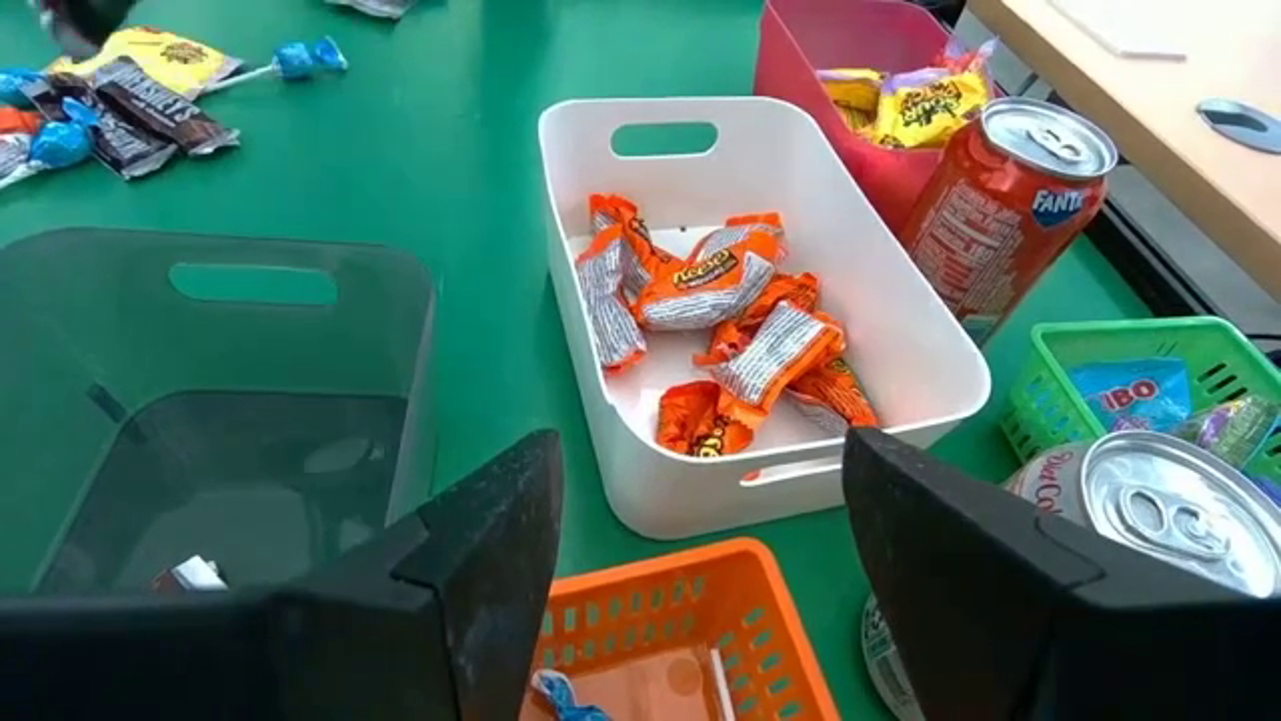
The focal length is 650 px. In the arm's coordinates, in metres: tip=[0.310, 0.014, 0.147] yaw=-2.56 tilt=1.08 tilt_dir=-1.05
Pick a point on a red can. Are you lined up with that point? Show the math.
Red can: at (1011, 199)
Going straight down, the gripper lands at: (619, 695)
Gap right in the image ≈ 0.140 m
Gap up in the image ≈ 0.156 m
Image right, in the arm's axes = (cos(yaw), sin(yaw)) = (cos(-2.56), sin(-2.56)) = (-0.836, -0.549)
Image up, in the arm's axes = (-sin(yaw), cos(yaw)) = (0.549, -0.836)
Move = gap right * image right + gap up * image up = 0.140 * (-0.836, -0.549) + 0.156 * (0.549, -0.836) = (-0.031, -0.207) m
Goal = tip + move = (0.310, 0.014) + (-0.031, -0.207) = (0.279, -0.193) m
Distance to move = sqrt((-0.031)^2 + (-0.207)^2) = 0.209 m
Lined up (within 0.02 m)? 0.209 >= 0.02, so no
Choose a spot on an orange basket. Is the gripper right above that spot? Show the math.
Orange basket: at (691, 601)
Going straight down, the gripper lands at: (619, 695)
Gap right in the image ≈ 0.020 m
Gap up in the image ≈ 0.021 m
Image right, in the arm's axes = (cos(yaw), sin(yaw)) = (cos(-2.56), sin(-2.56)) = (-0.836, -0.549)
Image up, in the arm's axes = (-sin(yaw), cos(yaw)) = (0.549, -0.836)
Move = gap right * image right + gap up * image up = 0.020 * (-0.836, -0.549) + 0.021 * (0.549, -0.836) = (-0.005, -0.029) m
Goal = tip + move = (0.310, 0.014) + (-0.005, -0.029) = (0.305, -0.015) m
Distance to move = sqrt((-0.005)^2 + (-0.029)^2) = 0.029 m
Lined up (within 0.02 m)? 0.029 >= 0.02, so no
